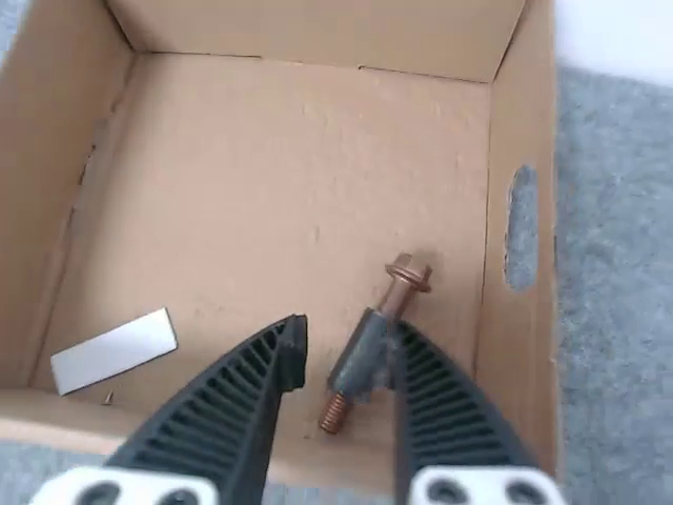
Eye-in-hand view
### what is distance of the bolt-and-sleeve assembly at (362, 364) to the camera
~17.8 centimeters

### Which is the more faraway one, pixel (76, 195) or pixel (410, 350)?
pixel (76, 195)

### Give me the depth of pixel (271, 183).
~21.8 centimeters

